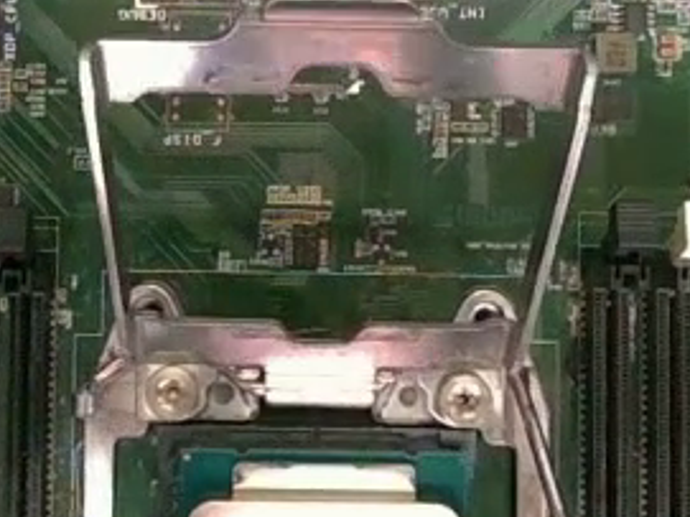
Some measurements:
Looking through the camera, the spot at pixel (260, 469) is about 161 millimeters away.
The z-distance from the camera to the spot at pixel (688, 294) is 167 millimeters.
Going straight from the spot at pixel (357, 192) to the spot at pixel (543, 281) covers 34 millimeters.
